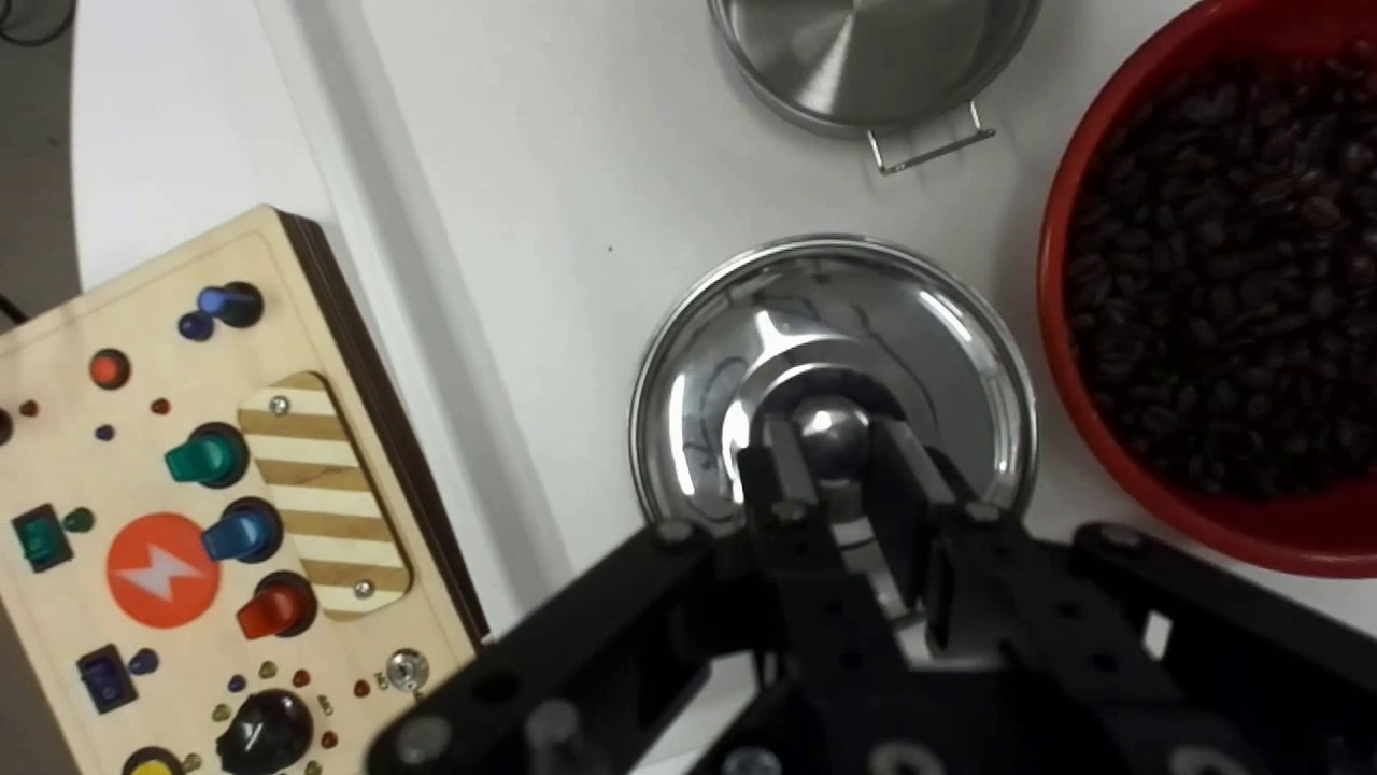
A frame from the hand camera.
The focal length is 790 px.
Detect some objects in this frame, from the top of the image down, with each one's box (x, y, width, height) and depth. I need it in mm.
red bowl: [1038, 0, 339, 577]; 234 mm
metal pot: [709, 0, 332, 175]; 265 mm
dark coffee bean: [1249, 178, 47, 28]; 239 mm
dark coffee bean: [1300, 196, 43, 32]; 238 mm
wooden busy board: [0, 207, 485, 568]; 263 mm
dark coffee bean: [1067, 253, 40, 27]; 243 mm
dark coffee bean: [1239, 273, 37, 34]; 243 mm
dark coffee bean: [1309, 285, 32, 35]; 241 mm
dark coffee bean: [1210, 285, 27, 37]; 244 mm
dark coffee bean: [1140, 405, 37, 30]; 246 mm

